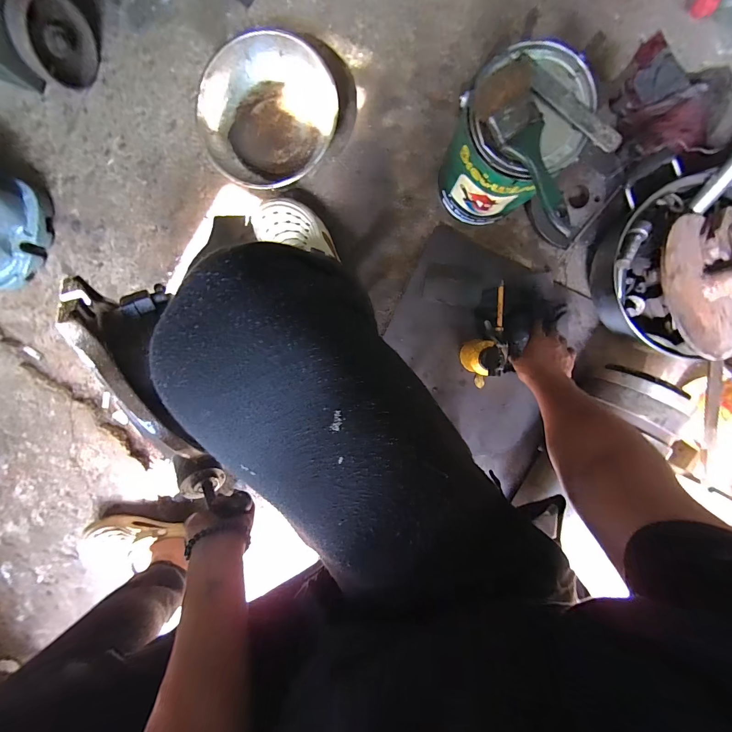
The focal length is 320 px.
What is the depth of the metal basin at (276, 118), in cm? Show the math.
Edge pixels: (267, 28), (267, 190)
Actual size ~ 29.5 cm
Size in the image = 190 - 28 = 162 px
Depth = focal length * actual size / size in the image = 320 * 29.5 / 162 = 58.3 cm
